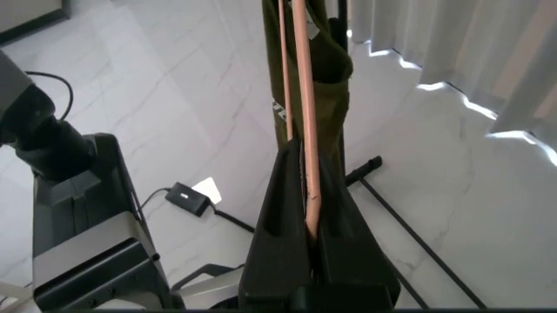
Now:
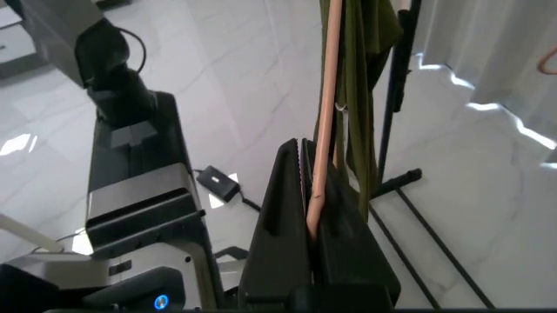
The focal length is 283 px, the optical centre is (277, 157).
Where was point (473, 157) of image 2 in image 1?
[426, 138]
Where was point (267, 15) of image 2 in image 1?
[216, 16]
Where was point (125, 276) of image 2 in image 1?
out of view
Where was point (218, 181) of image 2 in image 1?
[187, 197]
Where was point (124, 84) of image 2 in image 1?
[54, 140]
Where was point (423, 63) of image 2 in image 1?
[372, 50]
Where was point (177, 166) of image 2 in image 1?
[123, 216]
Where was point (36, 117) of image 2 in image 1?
out of view
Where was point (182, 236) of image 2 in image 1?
[135, 287]
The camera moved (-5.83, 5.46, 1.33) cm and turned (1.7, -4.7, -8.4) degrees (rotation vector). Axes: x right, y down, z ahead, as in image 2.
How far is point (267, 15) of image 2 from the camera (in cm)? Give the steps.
In image 1: (216, 16)
Lens distortion: small
With the camera's turn undone = (216, 16) rotated by (-1.7, 4.7, 8.4) degrees = (261, 22)
Parallax in y = 22 - 15 = 7 px, too small to triangulate
Depth by eye ≈ 245.4 cm
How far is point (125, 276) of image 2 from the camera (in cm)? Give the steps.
In image 1: out of view, so can't triangulate
Depth by eye ≈ 33.0 cm
